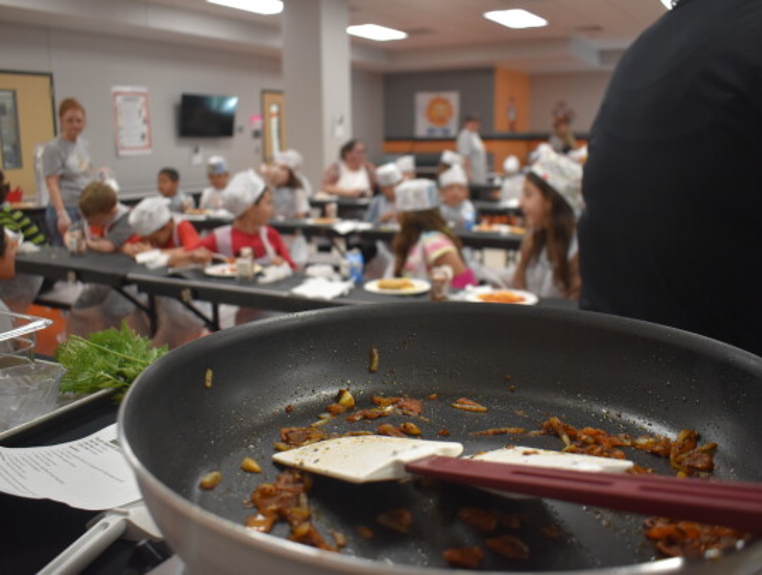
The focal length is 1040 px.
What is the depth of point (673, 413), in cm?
175.3
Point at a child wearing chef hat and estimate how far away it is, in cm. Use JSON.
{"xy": [551, 228], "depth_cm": 354.1}
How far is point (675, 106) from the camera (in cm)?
189.4
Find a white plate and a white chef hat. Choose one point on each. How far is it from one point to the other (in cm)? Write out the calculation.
White plate: pixel (521, 293), depth ≈ 314.0 cm
White chef hat: pixel (560, 175), depth ≈ 350.9 cm
Offset in the image plane ≈ 43.2 cm
Depth offset = 350.9 − 314.0 = 36.9 cm
Straight-line distance = √(offset in the image plane² + depth offset²) = √(43.2² + 36.9²) = 56.8 cm
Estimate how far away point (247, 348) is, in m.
1.770
